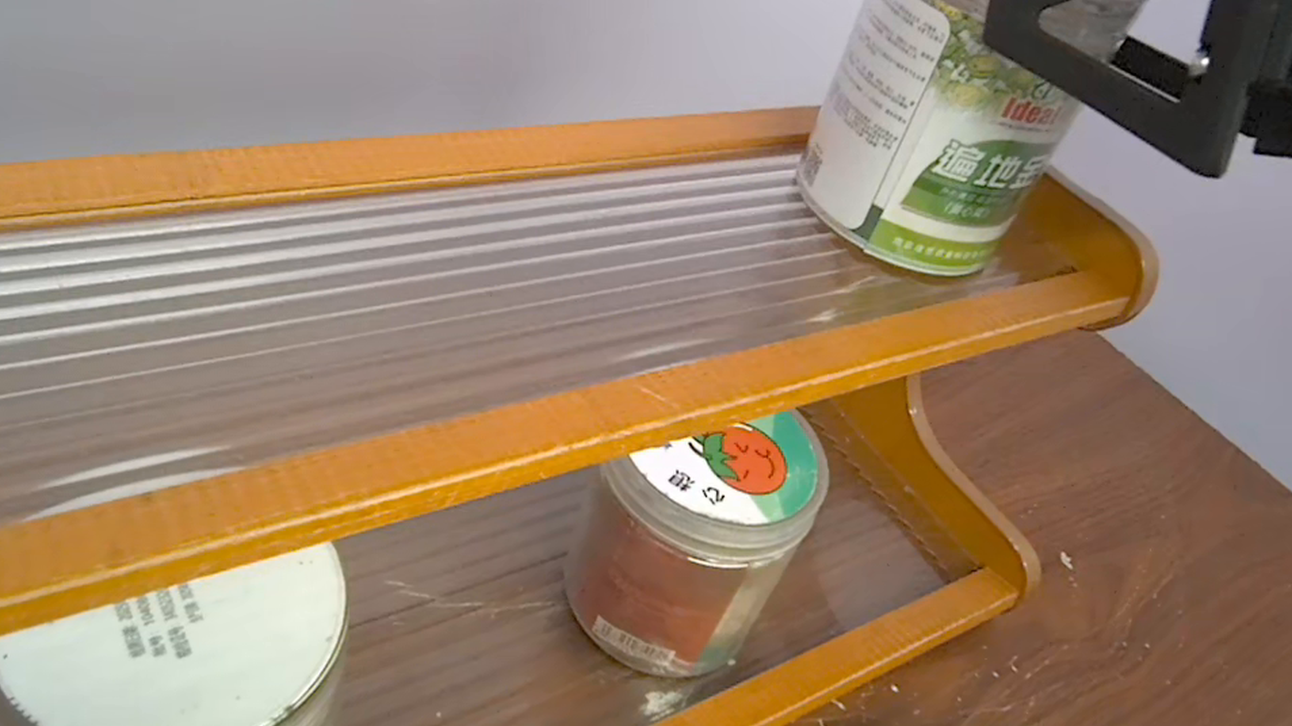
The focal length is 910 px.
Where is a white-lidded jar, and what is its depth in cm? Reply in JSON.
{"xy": [902, 148], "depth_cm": 31.7}
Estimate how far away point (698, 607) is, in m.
0.336
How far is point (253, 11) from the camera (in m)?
0.498
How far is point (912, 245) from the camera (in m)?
0.334
